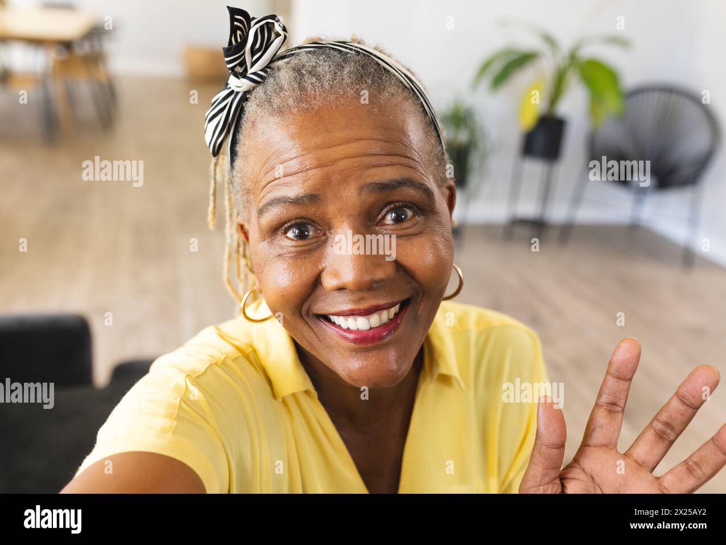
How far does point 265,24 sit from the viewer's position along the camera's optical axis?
40.1 inches

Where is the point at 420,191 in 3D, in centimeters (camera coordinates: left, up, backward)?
(-8, 12, -100)

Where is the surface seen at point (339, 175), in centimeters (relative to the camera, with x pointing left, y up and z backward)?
(3, 13, -92)

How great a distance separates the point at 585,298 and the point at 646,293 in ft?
1.44

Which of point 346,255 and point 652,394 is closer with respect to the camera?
point 346,255

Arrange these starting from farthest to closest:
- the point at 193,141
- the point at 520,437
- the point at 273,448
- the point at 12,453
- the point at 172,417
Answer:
the point at 193,141 → the point at 12,453 → the point at 520,437 → the point at 273,448 → the point at 172,417

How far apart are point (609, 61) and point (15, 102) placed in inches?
264

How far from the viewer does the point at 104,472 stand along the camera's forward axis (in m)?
0.77

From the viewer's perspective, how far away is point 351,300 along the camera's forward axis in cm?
95

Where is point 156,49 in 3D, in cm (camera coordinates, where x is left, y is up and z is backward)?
(318, 342, -1046)

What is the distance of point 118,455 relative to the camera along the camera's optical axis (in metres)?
0.78

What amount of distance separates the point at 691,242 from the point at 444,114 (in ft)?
6.79

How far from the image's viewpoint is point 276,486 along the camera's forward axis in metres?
1.01

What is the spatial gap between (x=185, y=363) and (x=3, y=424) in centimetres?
105

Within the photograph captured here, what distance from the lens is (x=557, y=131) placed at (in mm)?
4511

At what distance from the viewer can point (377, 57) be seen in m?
1.02

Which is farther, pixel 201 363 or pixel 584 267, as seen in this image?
pixel 584 267

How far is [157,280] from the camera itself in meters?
3.79

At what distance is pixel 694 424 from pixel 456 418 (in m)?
2.00

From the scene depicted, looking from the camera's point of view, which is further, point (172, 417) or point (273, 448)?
point (273, 448)

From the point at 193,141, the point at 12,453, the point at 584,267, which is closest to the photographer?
the point at 12,453

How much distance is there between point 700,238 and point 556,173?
1.12m

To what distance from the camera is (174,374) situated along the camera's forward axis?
0.91m
